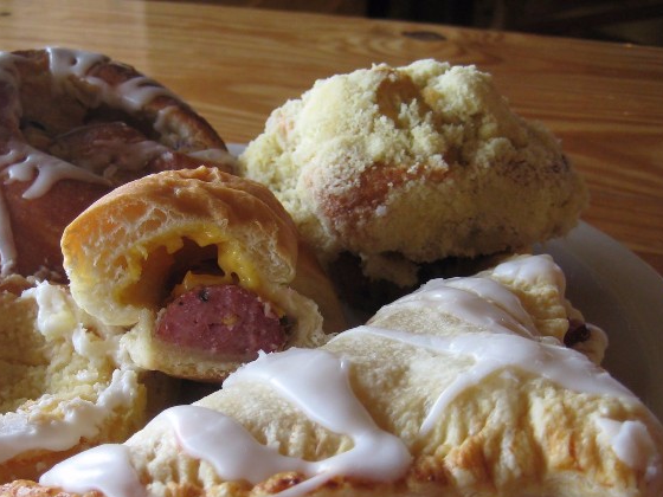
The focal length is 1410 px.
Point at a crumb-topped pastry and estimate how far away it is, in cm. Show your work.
Location: (413, 168)
Edges: (245, 152), (584, 187)
Size in the image = sqrt((584 - 245)**2 + (187 - 152)**2) = 341 px
Physical size ~ 8.9 cm
Distance from the camera = focal length * physical size / size in the image = 1410 * 8.9 / 341 = 36.8 cm
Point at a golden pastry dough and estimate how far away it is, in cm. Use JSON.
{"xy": [18, 161], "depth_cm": 38.5}
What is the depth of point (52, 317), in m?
0.350
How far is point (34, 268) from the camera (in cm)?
38.7
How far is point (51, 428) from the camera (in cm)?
31.4
